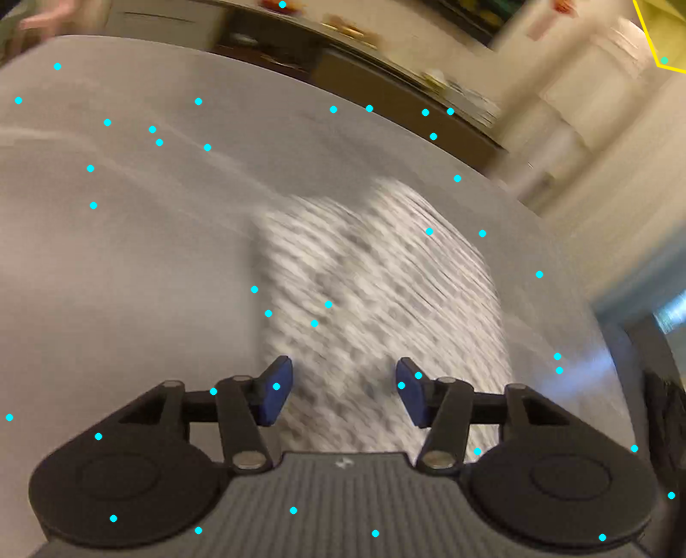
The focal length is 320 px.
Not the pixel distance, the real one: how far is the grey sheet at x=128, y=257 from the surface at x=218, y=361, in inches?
3.8 inches
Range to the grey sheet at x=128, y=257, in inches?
7.3 inches
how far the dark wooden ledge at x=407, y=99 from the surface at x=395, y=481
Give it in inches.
62.6 inches
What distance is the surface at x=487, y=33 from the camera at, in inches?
45.6 inches
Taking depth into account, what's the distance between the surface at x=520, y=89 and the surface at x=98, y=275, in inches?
86.7 inches
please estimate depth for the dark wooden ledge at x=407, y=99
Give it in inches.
51.1 inches
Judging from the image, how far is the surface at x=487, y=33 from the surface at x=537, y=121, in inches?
22.8 inches
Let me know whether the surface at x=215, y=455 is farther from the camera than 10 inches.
Nope
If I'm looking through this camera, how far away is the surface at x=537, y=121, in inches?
55.7 inches
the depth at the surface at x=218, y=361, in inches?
7.3 inches
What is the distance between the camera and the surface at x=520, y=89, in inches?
58.6 inches
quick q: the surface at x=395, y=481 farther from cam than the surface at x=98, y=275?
Nope
